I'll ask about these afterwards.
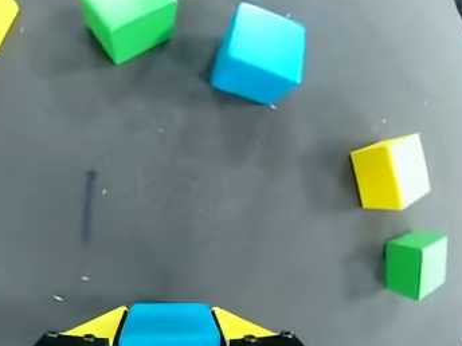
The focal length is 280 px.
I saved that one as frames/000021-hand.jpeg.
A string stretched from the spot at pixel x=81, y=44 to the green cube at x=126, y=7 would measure 3.8 cm.
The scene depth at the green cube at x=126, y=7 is 8.8 cm.
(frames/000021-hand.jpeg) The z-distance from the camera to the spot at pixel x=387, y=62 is 16.5 cm.
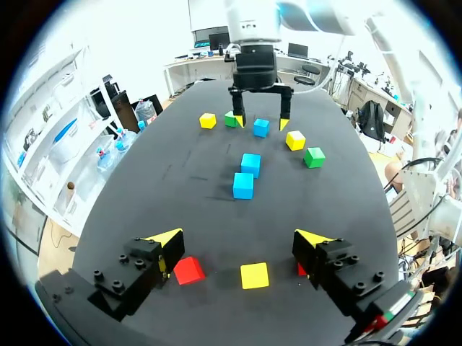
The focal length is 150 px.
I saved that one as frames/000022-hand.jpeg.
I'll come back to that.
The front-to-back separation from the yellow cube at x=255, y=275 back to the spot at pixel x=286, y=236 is 5.5 cm.
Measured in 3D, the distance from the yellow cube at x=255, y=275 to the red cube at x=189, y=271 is 7.9 cm.
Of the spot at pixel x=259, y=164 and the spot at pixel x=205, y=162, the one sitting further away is the spot at pixel x=205, y=162.
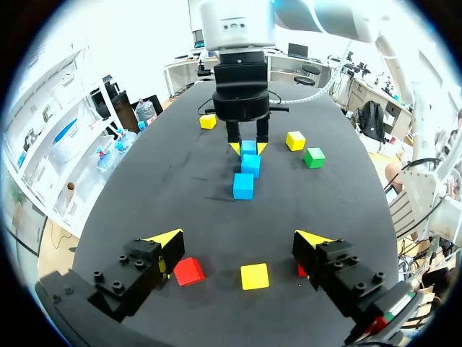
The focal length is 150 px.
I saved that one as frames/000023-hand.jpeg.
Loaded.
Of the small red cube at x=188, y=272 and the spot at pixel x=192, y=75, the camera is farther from the spot at pixel x=192, y=75.
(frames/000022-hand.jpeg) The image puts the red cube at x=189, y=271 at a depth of 15.1 cm.
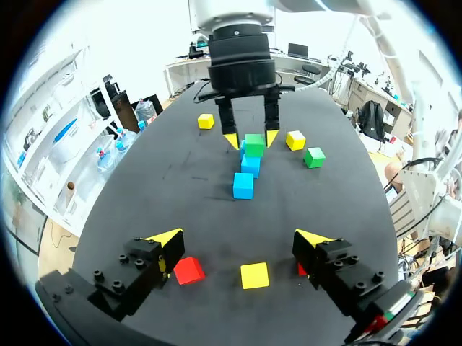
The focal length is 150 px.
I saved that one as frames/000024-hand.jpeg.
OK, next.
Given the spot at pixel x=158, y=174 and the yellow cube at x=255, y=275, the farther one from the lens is the spot at pixel x=158, y=174.
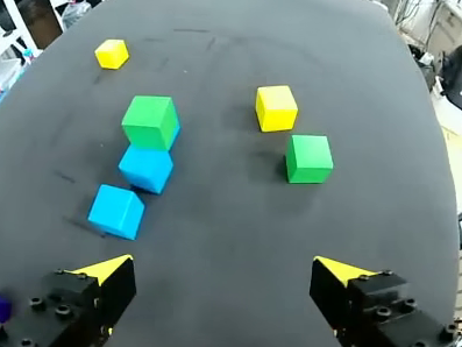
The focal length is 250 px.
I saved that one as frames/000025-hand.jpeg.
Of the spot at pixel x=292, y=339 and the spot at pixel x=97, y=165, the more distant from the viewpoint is the spot at pixel x=97, y=165.
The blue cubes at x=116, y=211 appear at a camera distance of 15.8 cm.
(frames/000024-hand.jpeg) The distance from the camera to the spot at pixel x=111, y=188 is 26.7 cm.
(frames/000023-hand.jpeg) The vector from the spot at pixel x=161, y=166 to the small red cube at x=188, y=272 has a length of 23.2 cm.
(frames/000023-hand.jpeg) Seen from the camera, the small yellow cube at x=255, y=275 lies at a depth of 14.7 cm.
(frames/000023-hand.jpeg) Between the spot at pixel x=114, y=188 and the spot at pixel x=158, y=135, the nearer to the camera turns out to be the spot at pixel x=114, y=188.
